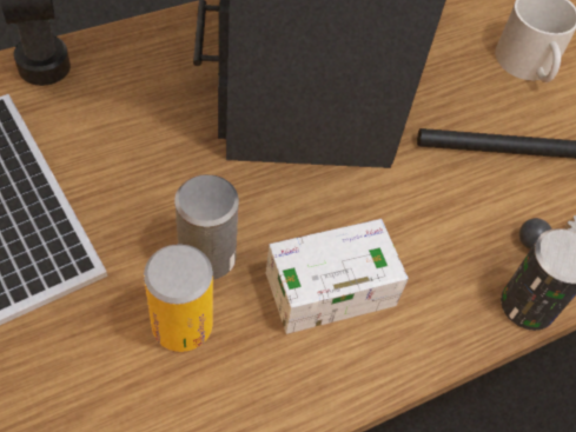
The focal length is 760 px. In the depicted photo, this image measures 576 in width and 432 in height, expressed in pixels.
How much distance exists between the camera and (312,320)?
0.83 metres

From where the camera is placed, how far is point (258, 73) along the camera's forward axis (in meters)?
0.83

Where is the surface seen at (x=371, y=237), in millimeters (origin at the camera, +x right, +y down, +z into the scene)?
(93, 24, 839)

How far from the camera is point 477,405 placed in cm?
171.3

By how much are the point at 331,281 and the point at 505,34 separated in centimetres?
50.1

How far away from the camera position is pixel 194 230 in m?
0.78

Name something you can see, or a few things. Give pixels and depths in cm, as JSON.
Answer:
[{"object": "keyboard", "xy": [5, 208], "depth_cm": 87.7}, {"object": "ball", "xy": [533, 231], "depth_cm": 89.9}, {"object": "mug", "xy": [533, 45], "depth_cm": 104.0}]

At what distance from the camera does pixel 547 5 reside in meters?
1.08

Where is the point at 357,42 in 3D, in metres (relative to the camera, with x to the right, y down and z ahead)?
(0.073, -0.183, 0.798)

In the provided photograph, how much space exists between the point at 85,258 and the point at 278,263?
221mm

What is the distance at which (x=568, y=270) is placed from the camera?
76.9 centimetres

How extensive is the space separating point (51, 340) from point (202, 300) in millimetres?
193

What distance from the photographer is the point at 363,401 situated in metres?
0.80

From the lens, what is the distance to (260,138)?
0.93 metres
